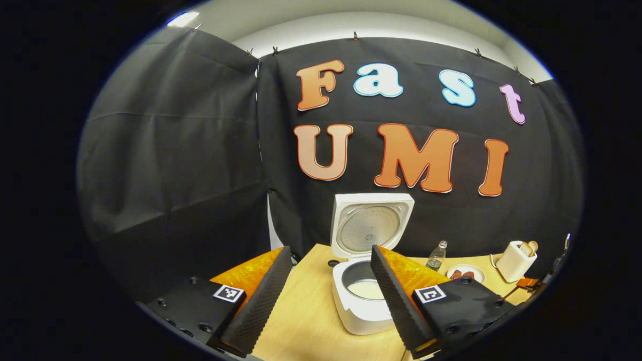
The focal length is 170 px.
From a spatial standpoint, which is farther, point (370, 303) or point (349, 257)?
point (349, 257)

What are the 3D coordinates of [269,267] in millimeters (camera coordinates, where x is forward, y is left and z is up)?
(106, 38, -72)

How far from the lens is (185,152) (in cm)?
49.6

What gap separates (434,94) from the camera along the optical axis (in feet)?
1.728

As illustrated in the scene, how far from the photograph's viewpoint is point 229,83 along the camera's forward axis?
683 mm

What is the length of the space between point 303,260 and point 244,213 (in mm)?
400

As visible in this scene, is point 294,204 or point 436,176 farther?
point 294,204

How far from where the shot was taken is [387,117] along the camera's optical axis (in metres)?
0.640

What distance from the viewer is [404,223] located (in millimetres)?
443

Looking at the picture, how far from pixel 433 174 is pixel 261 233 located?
99.4 cm

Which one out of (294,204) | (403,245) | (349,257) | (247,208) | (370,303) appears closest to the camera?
(370,303)

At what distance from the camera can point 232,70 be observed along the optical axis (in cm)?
67.5

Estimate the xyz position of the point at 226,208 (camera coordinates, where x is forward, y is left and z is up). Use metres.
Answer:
(0.686, 0.437, -0.145)

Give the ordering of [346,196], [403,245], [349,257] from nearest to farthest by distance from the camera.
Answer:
1. [346,196]
2. [349,257]
3. [403,245]

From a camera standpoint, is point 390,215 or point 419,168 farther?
point 419,168

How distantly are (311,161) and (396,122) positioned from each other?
1.532 ft

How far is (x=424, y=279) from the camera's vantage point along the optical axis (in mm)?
76

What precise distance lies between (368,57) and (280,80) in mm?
538

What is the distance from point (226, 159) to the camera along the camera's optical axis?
0.701 m

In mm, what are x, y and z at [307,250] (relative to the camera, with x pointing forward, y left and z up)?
(1157, 104, -588)

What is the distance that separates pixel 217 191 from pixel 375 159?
2.325 feet

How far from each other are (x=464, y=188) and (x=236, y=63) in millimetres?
1407

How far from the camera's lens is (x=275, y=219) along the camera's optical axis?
103.9 cm
